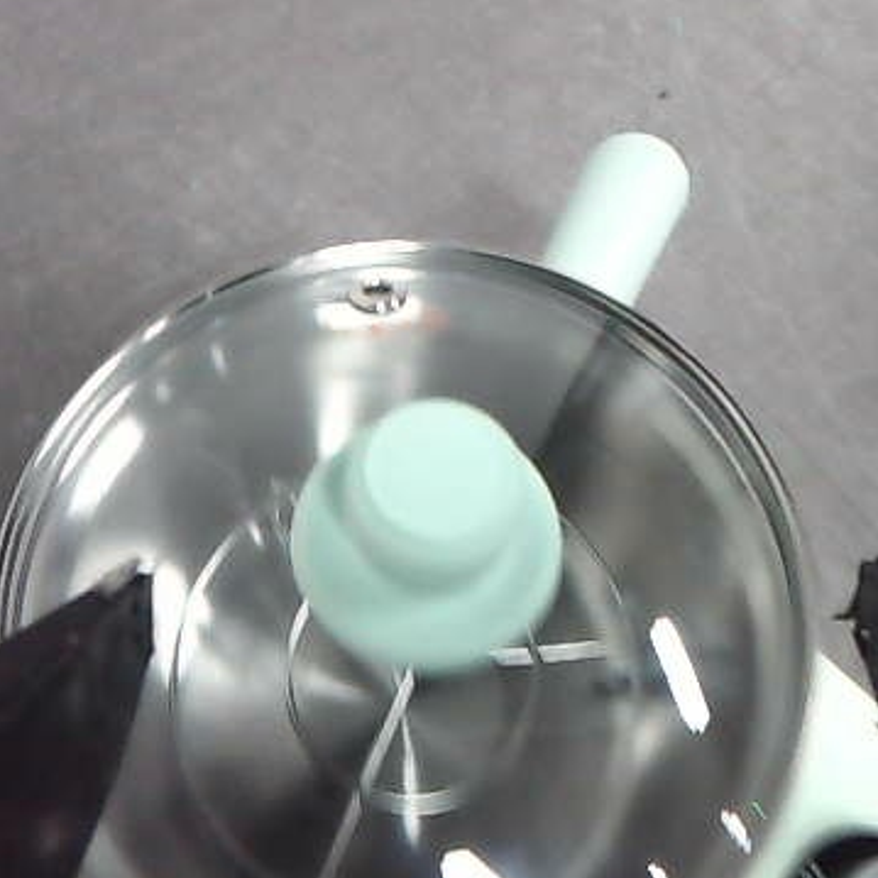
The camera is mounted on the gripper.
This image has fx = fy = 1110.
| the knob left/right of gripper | left |
